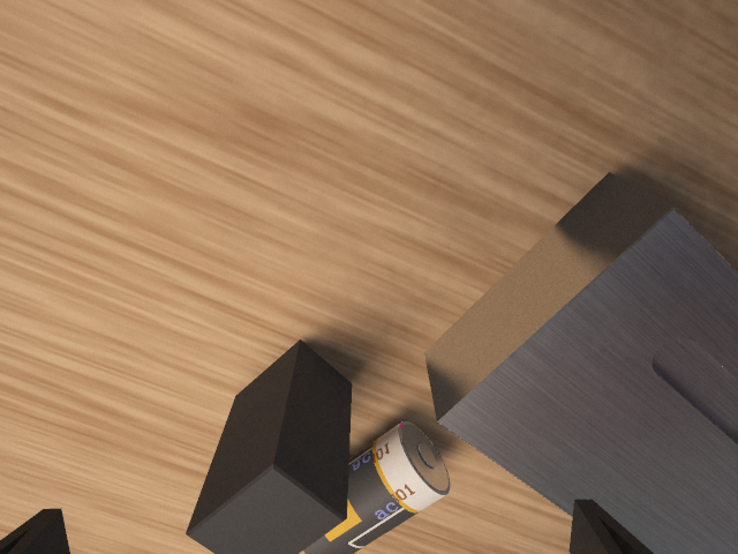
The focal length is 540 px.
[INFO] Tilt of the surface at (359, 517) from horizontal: 18 degrees
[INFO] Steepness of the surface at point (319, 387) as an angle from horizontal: 90 degrees
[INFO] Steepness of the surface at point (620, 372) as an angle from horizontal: 0 degrees
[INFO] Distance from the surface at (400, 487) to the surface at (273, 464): 0.072 m
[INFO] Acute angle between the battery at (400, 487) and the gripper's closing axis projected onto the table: 41 degrees
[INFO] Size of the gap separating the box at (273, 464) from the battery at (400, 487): 0.020 m
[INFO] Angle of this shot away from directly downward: 24 degrees
